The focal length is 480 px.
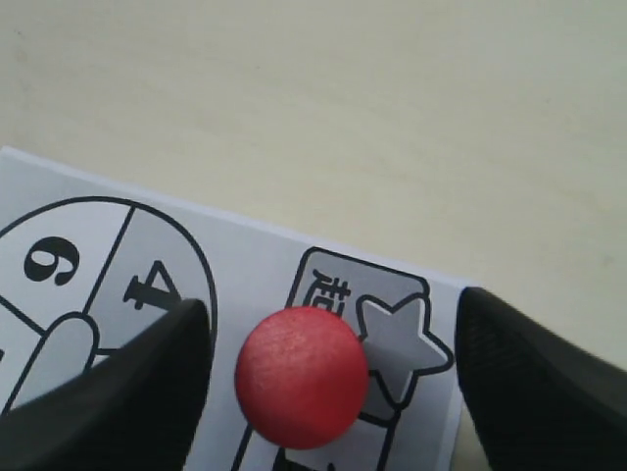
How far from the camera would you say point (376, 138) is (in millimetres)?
204

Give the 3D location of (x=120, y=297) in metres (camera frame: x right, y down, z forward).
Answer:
(-0.075, 0.032, 0.191)

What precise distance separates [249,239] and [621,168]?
14.7cm

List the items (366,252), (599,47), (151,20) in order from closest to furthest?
(366,252) → (599,47) → (151,20)

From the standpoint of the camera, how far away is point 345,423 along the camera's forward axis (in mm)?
116

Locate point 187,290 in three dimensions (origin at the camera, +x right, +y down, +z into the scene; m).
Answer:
(-0.049, 0.029, 0.189)

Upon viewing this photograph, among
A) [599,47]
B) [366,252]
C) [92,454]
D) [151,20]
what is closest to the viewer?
[92,454]

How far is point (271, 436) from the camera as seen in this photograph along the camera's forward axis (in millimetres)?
116

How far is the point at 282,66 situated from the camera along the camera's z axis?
8.72 inches

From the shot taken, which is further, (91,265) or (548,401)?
(91,265)

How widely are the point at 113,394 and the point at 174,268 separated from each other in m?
0.124

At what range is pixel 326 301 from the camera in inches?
7.14

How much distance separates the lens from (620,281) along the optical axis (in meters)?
0.173

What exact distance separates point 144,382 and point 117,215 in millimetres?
141

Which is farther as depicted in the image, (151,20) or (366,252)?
(151,20)

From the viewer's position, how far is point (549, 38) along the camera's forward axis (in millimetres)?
212

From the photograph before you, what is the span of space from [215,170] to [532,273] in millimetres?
132

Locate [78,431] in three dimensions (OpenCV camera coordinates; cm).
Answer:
(-2.9, 2.7, 6.0)

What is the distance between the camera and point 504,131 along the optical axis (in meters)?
0.199

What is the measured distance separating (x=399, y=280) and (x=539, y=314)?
5.0 centimetres

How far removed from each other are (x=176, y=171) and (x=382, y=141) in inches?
3.49

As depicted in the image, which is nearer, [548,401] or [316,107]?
[548,401]

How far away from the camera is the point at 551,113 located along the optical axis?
0.199m
